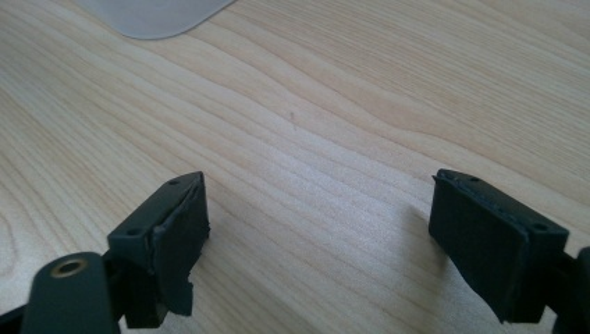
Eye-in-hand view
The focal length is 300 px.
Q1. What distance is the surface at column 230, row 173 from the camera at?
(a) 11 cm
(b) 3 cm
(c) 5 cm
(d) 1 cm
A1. (a) 11 cm

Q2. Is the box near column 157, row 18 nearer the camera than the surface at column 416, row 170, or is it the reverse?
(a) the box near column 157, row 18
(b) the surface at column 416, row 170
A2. (b) the surface at column 416, row 170

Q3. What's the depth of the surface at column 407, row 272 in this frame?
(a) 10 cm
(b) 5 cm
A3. (a) 10 cm

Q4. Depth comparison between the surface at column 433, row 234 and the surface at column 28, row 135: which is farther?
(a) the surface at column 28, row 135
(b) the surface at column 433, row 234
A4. (a) the surface at column 28, row 135

